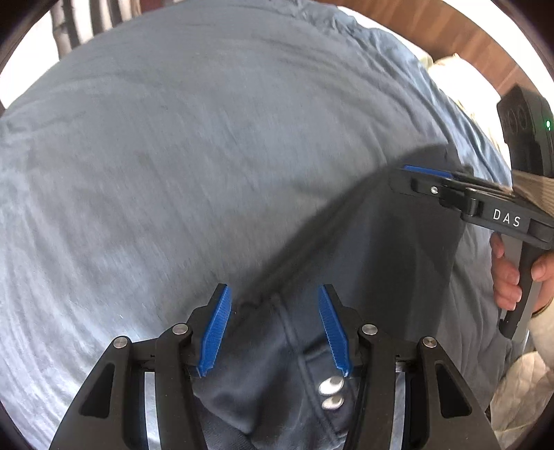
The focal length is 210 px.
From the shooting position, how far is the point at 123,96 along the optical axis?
0.688 ft

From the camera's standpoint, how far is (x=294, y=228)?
0.190 metres

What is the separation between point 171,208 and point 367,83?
424mm

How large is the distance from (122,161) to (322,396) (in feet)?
0.929

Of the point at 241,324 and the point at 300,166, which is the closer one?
the point at 241,324

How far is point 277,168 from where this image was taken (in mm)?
207

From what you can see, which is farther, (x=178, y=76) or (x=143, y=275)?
(x=178, y=76)

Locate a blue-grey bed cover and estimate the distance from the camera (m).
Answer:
[173, 155], 0.191 m

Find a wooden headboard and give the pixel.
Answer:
(450, 35)

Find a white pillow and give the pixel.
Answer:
(460,75)

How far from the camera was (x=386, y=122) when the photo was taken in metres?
0.284

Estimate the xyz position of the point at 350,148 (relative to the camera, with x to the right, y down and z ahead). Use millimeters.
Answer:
(93, -108, 239)

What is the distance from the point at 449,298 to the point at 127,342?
31.2cm

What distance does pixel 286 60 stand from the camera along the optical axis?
294 mm

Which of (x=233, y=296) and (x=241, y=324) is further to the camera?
(x=233, y=296)

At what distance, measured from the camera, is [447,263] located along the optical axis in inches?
7.78

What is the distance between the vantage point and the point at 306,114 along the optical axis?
9.63 inches

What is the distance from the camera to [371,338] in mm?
68

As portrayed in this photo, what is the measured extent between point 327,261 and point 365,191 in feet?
0.315

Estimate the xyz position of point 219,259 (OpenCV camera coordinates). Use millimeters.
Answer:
(-45, 20, 169)
